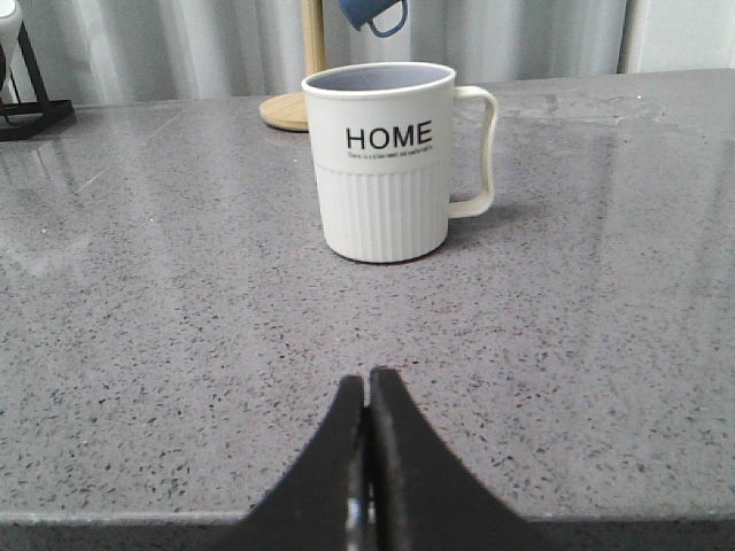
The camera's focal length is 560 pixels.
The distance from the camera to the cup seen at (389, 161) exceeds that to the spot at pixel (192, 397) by 5.7 cm.
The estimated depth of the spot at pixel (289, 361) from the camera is 24.9 cm.
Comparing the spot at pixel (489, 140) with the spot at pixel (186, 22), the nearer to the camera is the spot at pixel (489, 140).
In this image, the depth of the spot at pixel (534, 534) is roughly 6.2 cm.
